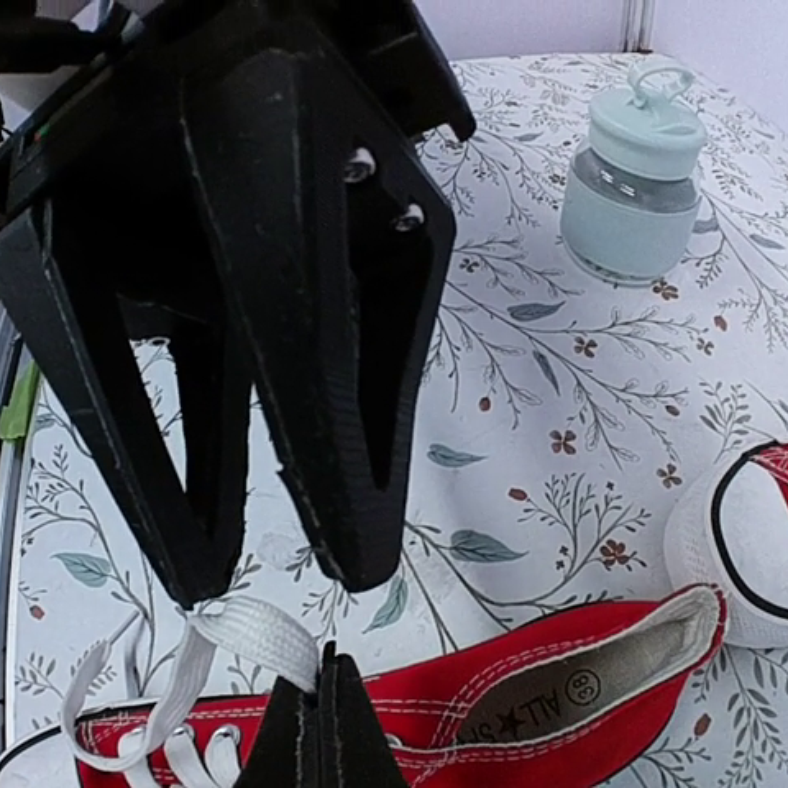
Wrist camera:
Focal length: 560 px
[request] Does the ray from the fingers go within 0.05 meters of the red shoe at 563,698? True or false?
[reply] False.
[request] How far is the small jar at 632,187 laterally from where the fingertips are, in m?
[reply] Best guess: 0.167 meters to the right.
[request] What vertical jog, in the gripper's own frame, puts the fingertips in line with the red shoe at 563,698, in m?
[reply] Go 0.074 meters down.
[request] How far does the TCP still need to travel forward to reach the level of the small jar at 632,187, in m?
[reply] About 0.205 meters, forward only.
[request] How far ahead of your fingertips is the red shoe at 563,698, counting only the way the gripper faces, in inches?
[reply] Looks like 1.4 inches.
